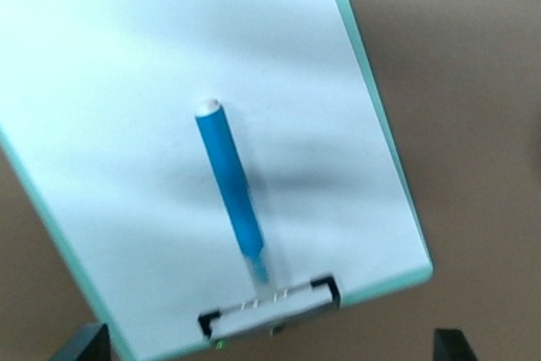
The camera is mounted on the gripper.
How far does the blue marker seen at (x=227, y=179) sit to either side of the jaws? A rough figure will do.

Left 4 centimeters

